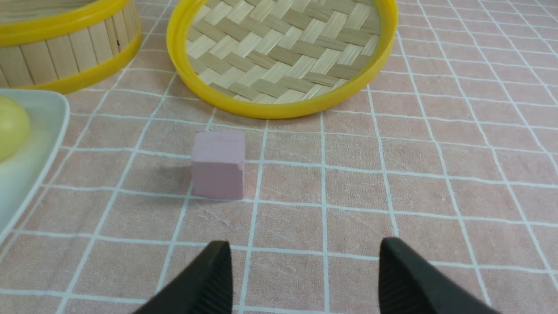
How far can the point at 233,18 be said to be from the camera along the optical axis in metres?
0.45

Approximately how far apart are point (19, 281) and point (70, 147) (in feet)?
0.38

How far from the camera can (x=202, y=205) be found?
282 mm

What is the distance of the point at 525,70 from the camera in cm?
44.4

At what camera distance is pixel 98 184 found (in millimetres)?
292

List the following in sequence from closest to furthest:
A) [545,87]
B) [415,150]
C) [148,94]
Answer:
[415,150] < [148,94] < [545,87]

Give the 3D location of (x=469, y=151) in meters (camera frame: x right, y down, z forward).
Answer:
(0.159, -0.004, 0.337)

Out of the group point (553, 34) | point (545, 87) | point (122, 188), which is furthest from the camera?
point (553, 34)

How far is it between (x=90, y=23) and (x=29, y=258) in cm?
21.0

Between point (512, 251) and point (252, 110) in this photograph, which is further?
point (252, 110)

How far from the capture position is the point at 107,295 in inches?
9.05

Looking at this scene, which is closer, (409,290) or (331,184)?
(409,290)

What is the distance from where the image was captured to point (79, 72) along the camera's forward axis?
373 mm

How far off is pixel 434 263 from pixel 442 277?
0.18m

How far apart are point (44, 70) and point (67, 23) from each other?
1.79 inches

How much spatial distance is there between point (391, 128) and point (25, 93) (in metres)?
0.30

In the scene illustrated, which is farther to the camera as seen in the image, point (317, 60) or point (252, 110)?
point (317, 60)

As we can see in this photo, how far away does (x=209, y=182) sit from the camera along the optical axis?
0.911 feet

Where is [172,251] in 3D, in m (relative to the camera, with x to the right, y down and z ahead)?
(-0.066, 0.059, 0.253)

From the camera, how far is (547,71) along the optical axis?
44.5 cm

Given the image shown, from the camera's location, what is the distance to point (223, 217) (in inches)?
10.81

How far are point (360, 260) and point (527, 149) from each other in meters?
0.20

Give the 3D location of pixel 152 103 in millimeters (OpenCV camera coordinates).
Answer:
(-113, -48, 368)
